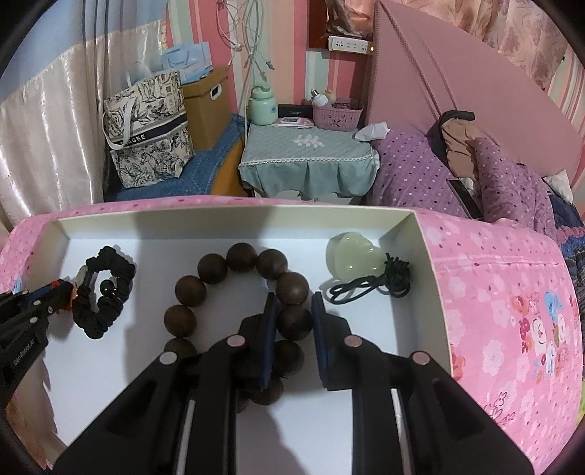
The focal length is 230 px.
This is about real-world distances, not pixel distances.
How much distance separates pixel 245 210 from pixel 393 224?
97 millimetres

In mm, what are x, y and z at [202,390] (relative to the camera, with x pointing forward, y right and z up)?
(49, -26, -42)

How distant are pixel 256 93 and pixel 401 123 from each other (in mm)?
570

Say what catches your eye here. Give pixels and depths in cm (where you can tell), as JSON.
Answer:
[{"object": "purple bed", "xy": [439, 172], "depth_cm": 59.5}, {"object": "pale green jade pendant", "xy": [349, 256], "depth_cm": 13.9}, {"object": "teal cloth", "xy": [307, 154], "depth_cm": 69.9}, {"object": "dark wooden bead bracelet", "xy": [216, 270]}]

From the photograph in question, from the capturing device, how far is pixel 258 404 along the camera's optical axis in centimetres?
9.9

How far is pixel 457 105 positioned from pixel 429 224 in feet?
2.891

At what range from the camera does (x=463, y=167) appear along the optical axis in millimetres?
587

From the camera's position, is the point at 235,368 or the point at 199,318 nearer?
the point at 235,368

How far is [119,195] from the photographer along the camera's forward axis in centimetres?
57.5

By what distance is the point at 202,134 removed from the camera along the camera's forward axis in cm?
65.7

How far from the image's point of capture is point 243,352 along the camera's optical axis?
71mm

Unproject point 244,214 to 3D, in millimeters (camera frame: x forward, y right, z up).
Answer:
(134, -29, 15)

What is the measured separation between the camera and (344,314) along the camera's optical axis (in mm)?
128

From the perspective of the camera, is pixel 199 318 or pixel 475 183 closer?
pixel 199 318

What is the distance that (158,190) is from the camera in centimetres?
57.8

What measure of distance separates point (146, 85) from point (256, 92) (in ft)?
1.471

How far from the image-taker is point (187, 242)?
0.152 metres

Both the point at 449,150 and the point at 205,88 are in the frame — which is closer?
the point at 205,88
